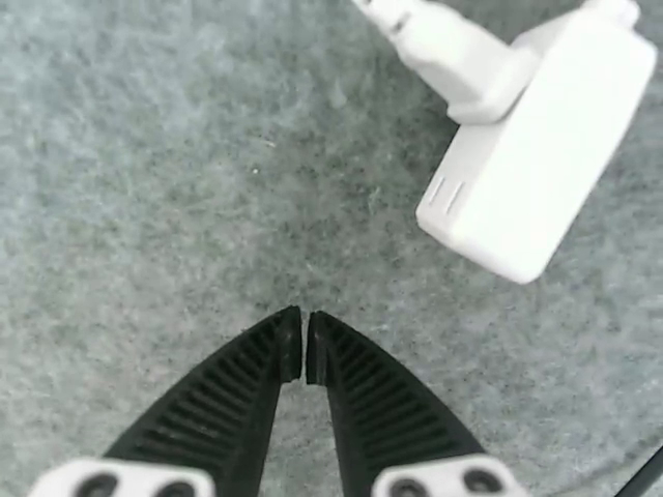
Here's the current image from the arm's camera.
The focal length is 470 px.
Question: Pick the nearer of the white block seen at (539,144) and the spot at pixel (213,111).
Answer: The white block seen at (539,144)

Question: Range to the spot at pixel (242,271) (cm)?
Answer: 12.2cm

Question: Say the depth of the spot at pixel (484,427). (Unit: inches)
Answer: 5.5in

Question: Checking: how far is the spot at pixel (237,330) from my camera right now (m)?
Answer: 0.127m

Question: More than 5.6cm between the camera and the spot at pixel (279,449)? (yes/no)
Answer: Yes

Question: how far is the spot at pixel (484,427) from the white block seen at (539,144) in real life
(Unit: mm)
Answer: 92mm

